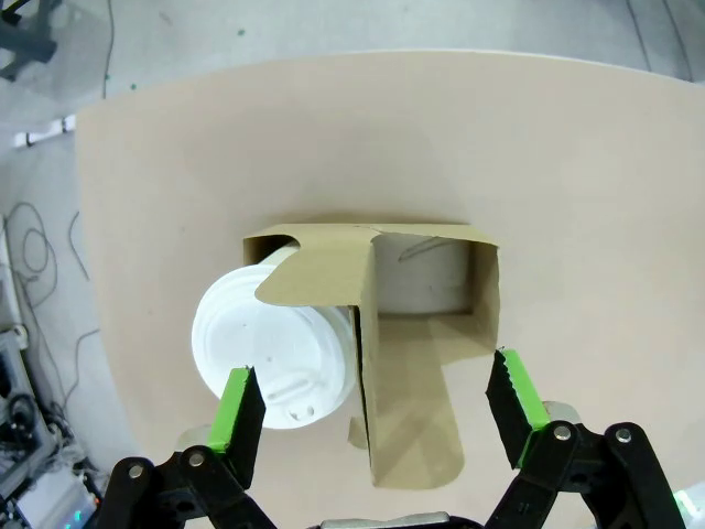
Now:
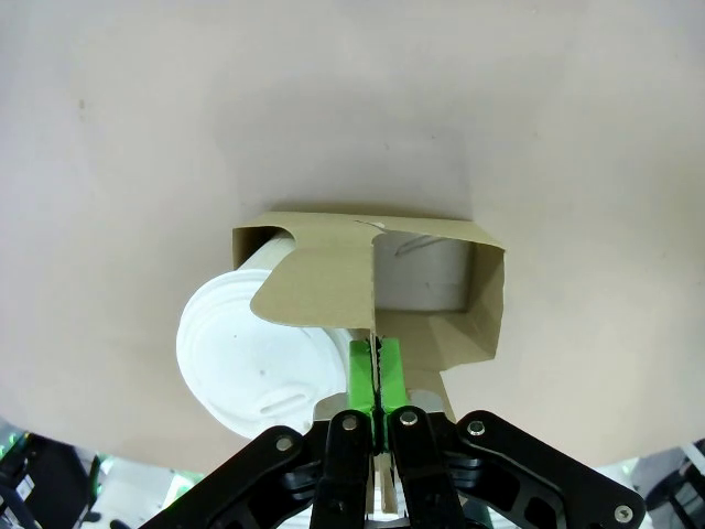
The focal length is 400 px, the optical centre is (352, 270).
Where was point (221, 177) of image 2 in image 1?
[538, 317]
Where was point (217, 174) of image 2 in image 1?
[534, 315]
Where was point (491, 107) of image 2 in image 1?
[698, 245]
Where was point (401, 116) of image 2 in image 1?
[655, 259]
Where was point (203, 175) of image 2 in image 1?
[522, 316]
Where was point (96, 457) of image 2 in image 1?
out of view
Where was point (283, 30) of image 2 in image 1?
[586, 190]
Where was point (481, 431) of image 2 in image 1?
on the gripper
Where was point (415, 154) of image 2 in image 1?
[660, 286]
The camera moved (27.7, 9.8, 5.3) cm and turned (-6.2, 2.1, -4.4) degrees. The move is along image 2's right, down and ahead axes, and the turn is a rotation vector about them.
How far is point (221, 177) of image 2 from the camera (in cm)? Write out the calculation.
Same point in image 1: (538, 317)
Lens distortion: too large to triangulate
Depth ≈ 32.0 cm
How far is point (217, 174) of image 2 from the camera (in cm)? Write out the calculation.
Same point in image 1: (534, 315)
Lens distortion: too large to triangulate
Depth ≈ 31.9 cm
